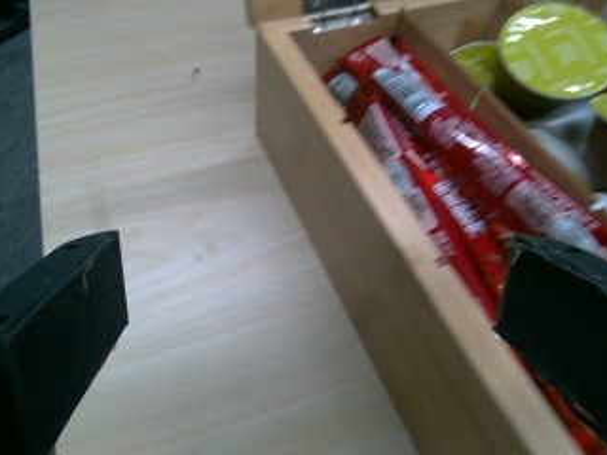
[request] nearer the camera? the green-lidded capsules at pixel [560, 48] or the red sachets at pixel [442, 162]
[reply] red sachets
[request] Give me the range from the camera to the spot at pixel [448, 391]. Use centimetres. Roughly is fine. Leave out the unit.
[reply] 14
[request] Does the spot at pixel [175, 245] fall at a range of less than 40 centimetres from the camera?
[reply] yes
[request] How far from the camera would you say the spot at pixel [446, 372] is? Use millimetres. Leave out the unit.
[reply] 136
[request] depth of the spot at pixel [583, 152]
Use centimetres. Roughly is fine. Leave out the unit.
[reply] 19
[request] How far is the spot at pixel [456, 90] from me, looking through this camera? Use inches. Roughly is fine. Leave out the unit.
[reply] 8
